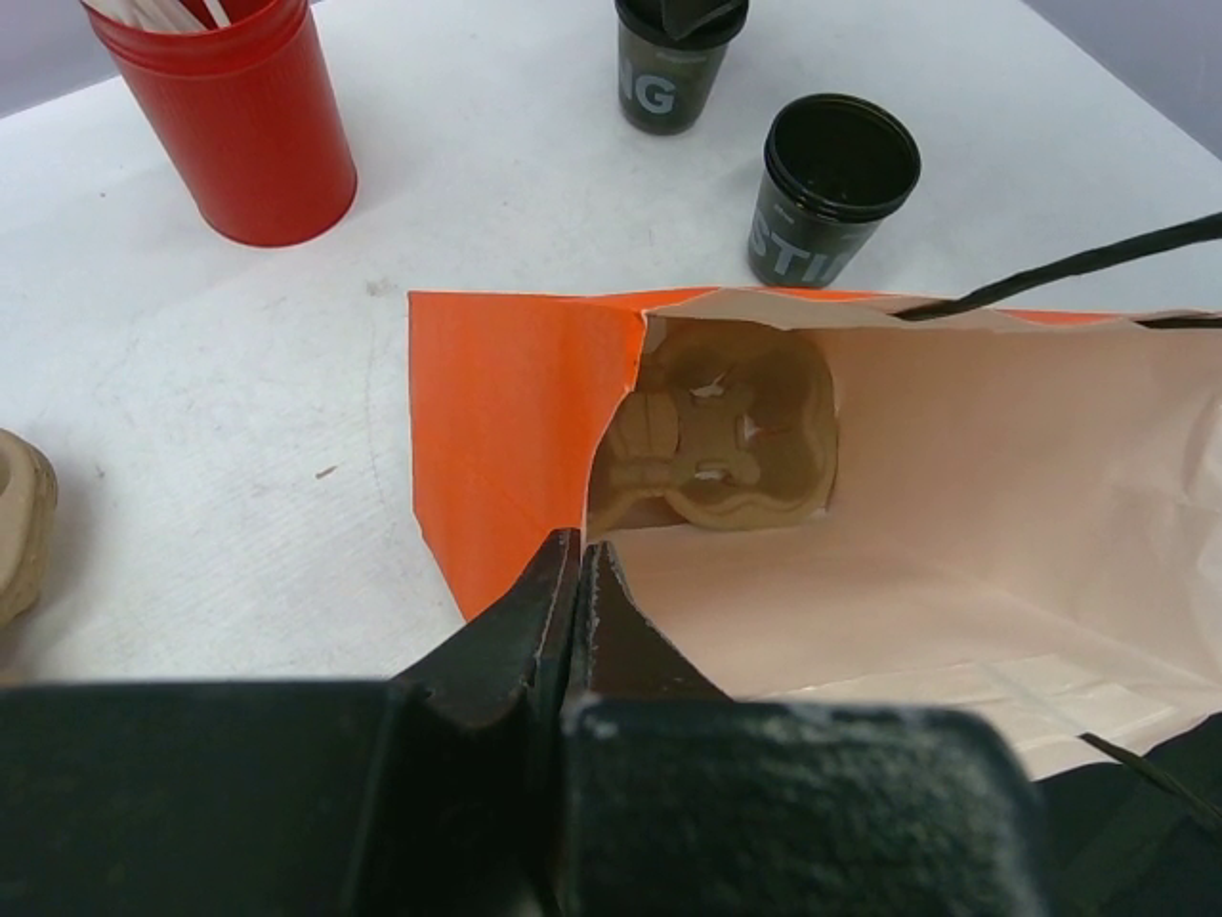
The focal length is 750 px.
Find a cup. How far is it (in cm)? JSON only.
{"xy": [842, 163], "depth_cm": 47.2}
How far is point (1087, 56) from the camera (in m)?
0.639
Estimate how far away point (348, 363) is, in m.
0.459
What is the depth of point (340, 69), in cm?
55.3
